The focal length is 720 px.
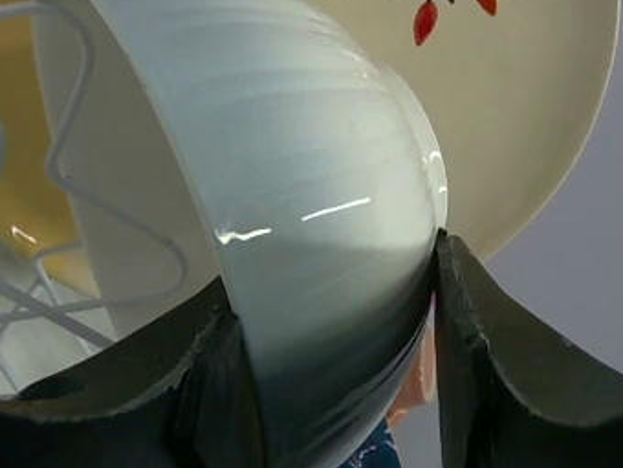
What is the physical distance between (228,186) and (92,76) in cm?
8.7

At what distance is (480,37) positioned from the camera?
0.20m

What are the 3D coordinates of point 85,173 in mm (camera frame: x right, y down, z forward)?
(-59, -16, 195)

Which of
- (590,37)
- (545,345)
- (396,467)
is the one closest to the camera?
(545,345)

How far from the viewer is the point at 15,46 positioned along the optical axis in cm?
19.4

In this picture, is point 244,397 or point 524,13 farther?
point 524,13

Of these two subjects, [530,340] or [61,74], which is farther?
[61,74]

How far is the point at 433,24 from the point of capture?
0.656 ft

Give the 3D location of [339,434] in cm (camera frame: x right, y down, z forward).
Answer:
(0.5, 3.5, 12.9)

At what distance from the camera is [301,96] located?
11.4cm

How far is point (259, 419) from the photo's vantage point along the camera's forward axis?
0.393 ft

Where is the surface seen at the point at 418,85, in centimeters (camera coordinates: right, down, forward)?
(3.2, -4.5, 21.1)

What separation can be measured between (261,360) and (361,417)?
1.13 inches

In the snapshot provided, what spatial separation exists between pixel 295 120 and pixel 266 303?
0.03 metres

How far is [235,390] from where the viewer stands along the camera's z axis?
10.6 centimetres

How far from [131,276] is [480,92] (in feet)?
0.38

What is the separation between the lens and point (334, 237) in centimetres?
11.4

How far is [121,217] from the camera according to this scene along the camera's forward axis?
0.19m

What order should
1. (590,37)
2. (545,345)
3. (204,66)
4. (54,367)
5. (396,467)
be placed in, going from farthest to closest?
(396,467) → (54,367) → (590,37) → (204,66) → (545,345)

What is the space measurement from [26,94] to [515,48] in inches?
5.50

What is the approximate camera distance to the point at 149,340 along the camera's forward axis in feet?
0.32

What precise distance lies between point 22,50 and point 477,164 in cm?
13.6
